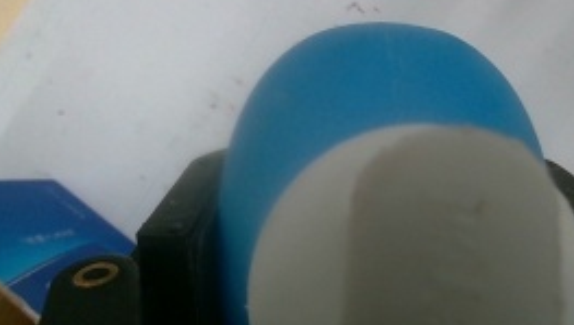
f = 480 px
**Question:** What's the depth to pixel (57, 245), in cm? Digits only.
**Answer:** 37.3

**Question:** Do you think pixel (151, 55) or pixel (1, 236) is closer to the camera?
**Answer:** pixel (1, 236)

**Question:** pixel (474, 35) or pixel (90, 99) nearer to camera
**Answer:** pixel (474, 35)

**Question:** Estimate the real-world distance between pixel (1, 236) and pixel (151, 55). Measure in cm. Digits only.
**Answer:** 19.6

**Question:** Tell me how far into the scene pixel (572, 125) sits, measured from the camera. Measure in cm. Digits only.
**Answer:** 38.4

**Question:** Where along the depth axis is pixel (223, 88), counting from the camera, in cm? Digits only.
**Answer:** 43.4

**Question:** Distance, pixel (474, 35) to pixel (90, 99), in cm? Digits only.
**Answer:** 35.4

